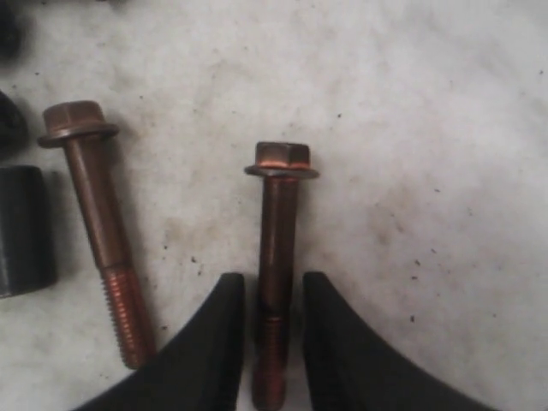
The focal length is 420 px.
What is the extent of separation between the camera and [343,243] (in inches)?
4.89

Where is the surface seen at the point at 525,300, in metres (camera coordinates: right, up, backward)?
(0.073, -0.033, -0.124)

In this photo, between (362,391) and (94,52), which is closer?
(362,391)

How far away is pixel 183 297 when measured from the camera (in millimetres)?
124

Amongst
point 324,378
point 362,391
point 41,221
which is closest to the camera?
point 362,391

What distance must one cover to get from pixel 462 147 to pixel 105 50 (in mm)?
109

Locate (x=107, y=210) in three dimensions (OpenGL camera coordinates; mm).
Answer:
(-45, -7, -114)

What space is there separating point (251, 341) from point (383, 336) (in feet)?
0.127

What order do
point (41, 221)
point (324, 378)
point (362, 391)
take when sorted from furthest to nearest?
point (41, 221) > point (324, 378) > point (362, 391)

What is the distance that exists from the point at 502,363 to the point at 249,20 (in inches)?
4.91

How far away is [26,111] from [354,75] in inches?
3.82

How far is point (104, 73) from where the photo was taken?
0.124 m

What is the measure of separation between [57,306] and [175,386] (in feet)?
0.247

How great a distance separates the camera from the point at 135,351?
4.56 inches

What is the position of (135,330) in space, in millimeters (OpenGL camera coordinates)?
(-38, -40, -116)

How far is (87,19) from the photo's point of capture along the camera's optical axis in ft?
0.408

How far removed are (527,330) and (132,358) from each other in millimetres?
113

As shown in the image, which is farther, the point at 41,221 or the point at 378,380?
the point at 41,221

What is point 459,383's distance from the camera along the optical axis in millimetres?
124

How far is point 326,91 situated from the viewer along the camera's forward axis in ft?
0.409

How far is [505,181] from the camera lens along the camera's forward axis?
125mm

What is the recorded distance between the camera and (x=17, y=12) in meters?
0.124

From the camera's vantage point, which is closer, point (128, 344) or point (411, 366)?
point (411, 366)
